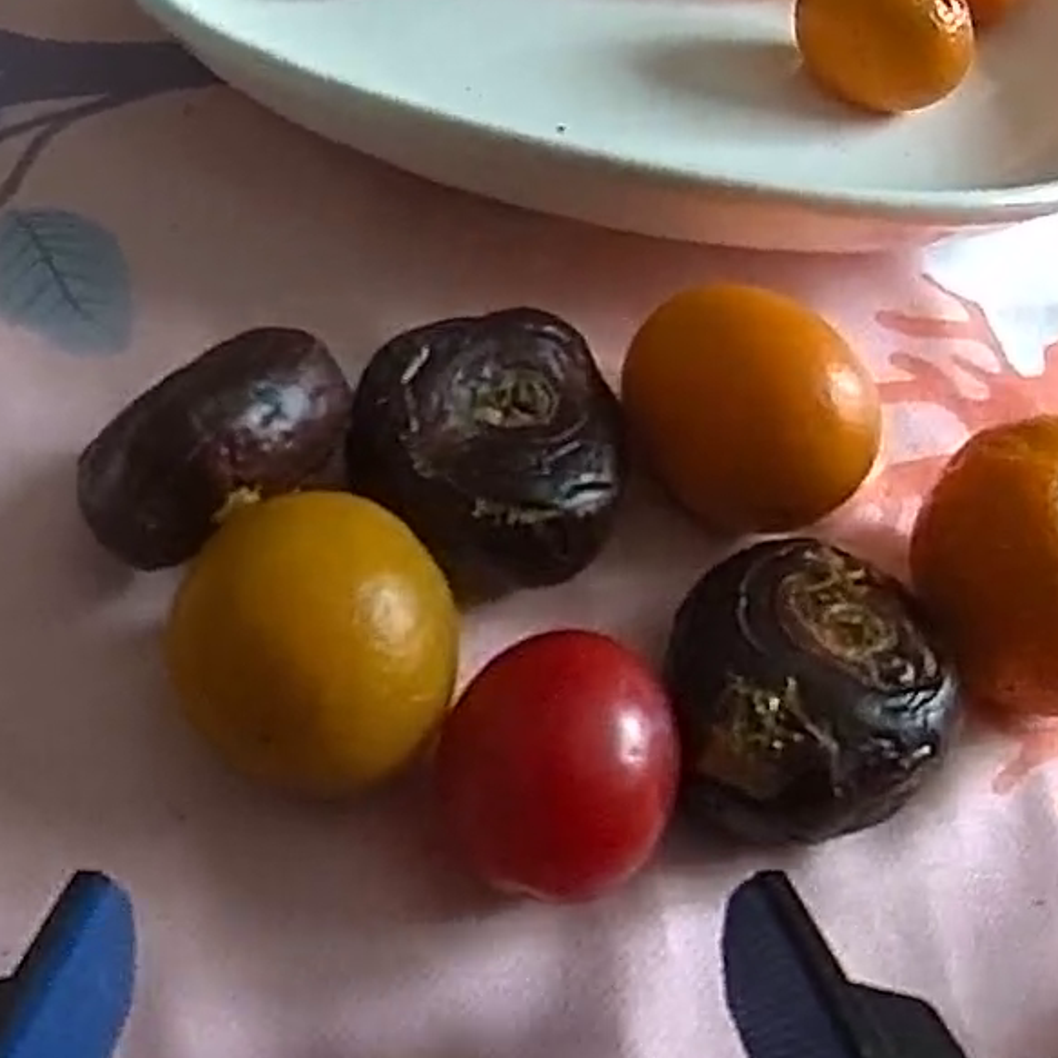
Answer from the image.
Does the red tomato near (558,764) need to move down or up in the image so that it reaches the mandarin?
=> up
In the picture, would the yellow-orange fruit near (313,646) be moved right or left to get to the red tomato near (558,764)?
=> right
For grasp planning: is the width of the yellow-orange fruit near (313,646) more than 20 mm? (Y/N)
=> Y
So in this shot, is the yellow-orange fruit near (313,646) right or left of the mandarin?
=> left
Would the robot find the red tomato near (558,764) too wide for its fingers, which open to 63 mm? (Y/N)
=> N
